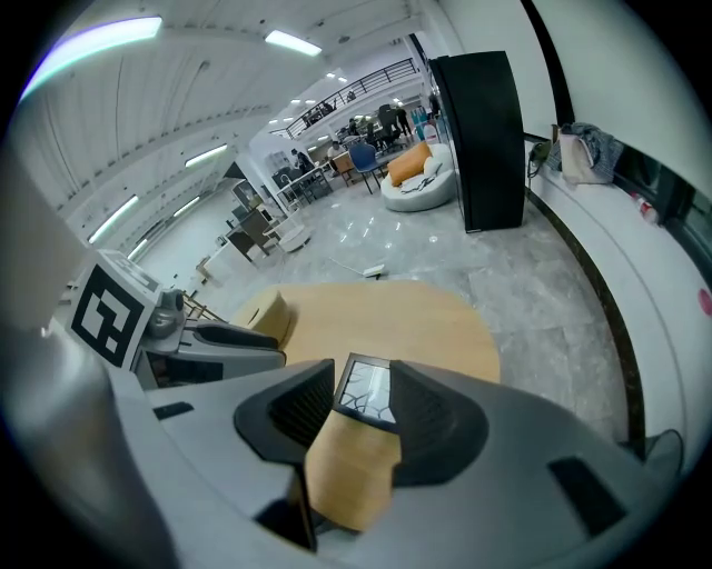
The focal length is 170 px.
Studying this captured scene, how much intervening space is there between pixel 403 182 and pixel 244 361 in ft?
6.486

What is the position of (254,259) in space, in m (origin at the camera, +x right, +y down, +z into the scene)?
(-2.278, -0.437, 3.205)

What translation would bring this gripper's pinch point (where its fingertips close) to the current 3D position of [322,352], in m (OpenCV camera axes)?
(-0.081, 0.113, 0.249)

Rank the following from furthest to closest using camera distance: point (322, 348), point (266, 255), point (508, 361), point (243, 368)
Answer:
point (266, 255)
point (508, 361)
point (322, 348)
point (243, 368)

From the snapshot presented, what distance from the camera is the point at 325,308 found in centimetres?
45.3

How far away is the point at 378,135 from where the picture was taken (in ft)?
12.571

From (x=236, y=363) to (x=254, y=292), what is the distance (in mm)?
2299

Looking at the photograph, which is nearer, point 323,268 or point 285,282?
point 323,268

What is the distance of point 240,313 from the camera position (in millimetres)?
485

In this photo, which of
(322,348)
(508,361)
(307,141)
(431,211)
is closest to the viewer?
(322,348)

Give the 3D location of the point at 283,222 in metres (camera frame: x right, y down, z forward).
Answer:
(-0.940, -0.692, 1.858)

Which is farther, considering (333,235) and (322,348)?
(333,235)

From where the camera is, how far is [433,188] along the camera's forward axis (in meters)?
1.298

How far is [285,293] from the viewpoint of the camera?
60.5cm

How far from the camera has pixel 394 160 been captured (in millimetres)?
1720

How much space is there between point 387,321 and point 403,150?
14.679ft

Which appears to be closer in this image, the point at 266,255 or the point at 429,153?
the point at 429,153

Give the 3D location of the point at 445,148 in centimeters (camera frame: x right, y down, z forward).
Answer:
(84.4, -131.6, 130.7)

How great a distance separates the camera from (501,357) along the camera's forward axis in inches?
19.88

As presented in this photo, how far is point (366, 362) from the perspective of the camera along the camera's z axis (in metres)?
0.288

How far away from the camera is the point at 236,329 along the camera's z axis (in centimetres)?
16.9

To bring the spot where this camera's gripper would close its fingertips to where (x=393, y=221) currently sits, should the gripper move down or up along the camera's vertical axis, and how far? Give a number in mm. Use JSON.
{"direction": "up", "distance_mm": 627}

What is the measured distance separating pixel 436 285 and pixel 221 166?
23.288 ft

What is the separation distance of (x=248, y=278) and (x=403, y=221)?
260.1 cm

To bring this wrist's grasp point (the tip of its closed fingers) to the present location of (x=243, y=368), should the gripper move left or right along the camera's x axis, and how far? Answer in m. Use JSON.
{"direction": "left", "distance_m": 0.094}

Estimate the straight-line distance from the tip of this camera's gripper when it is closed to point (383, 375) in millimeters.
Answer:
194

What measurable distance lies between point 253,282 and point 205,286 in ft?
15.666
